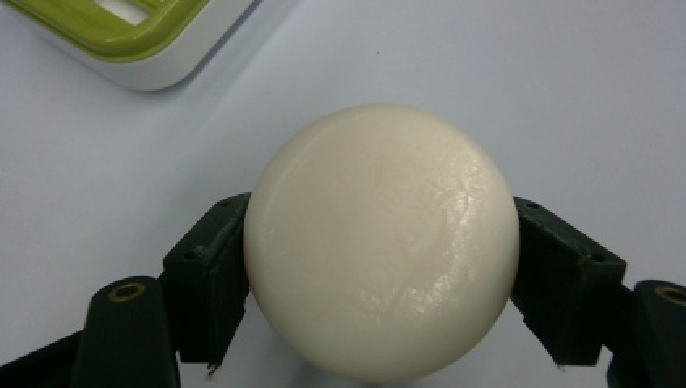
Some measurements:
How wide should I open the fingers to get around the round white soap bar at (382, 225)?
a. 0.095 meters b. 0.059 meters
b

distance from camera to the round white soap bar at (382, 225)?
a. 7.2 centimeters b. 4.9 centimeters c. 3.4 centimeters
a

